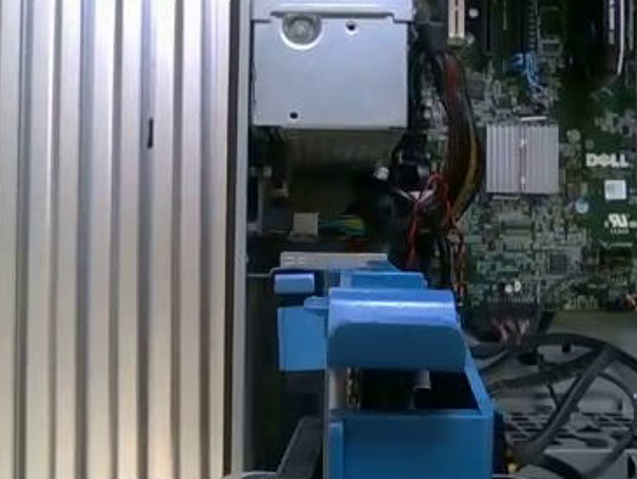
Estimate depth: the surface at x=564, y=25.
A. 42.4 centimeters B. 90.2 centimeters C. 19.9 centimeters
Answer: A. 42.4 centimeters
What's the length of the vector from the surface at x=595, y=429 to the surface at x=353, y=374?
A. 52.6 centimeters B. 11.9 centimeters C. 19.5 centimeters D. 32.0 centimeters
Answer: D. 32.0 centimeters
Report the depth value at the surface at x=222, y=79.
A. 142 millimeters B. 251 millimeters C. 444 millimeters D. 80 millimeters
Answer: C. 444 millimeters
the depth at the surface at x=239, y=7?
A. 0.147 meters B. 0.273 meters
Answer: B. 0.273 meters
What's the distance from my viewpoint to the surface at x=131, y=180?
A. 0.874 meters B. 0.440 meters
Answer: B. 0.440 meters
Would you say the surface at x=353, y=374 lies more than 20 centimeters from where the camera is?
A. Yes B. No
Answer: B. No
